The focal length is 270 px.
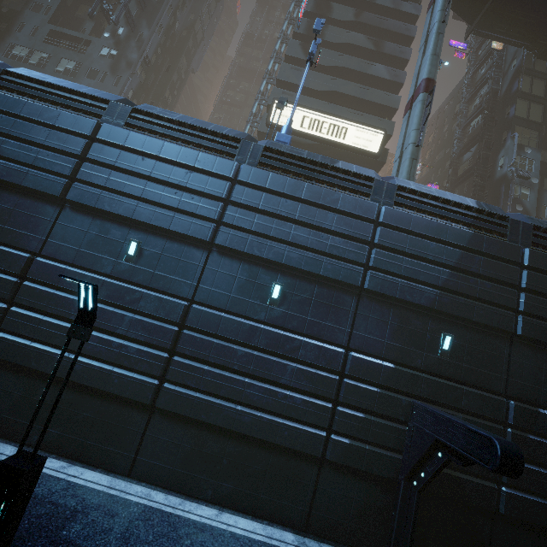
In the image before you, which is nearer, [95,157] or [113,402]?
[113,402]

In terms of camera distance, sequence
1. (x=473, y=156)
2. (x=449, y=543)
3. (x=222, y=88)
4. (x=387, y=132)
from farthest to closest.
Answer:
(x=222, y=88)
(x=473, y=156)
(x=387, y=132)
(x=449, y=543)

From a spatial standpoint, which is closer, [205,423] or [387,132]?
[205,423]

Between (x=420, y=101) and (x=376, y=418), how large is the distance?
661 inches

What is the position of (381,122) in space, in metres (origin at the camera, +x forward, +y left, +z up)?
(25.61, -10.12, 14.13)

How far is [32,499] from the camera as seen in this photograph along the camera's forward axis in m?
7.02

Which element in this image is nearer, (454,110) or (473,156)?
(473,156)

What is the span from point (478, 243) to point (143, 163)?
1377 cm

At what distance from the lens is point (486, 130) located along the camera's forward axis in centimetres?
2714

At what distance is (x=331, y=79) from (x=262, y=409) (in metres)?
29.5

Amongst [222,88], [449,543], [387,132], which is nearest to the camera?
[449,543]

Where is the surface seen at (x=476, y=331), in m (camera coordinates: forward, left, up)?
(10.42, -7.73, -2.20)

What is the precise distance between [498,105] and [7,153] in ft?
133

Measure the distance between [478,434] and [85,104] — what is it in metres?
18.4

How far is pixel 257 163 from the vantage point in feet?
38.3

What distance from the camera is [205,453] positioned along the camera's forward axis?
360 inches

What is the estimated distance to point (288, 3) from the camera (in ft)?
202

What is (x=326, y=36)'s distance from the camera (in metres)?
27.4

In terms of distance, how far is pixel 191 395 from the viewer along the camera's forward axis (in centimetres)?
929

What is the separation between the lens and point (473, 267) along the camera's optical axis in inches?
422

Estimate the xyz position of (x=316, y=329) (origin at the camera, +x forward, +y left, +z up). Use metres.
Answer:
(10.15, -1.60, -2.08)

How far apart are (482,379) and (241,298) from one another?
30.7 feet

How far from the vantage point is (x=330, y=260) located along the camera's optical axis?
1050 centimetres
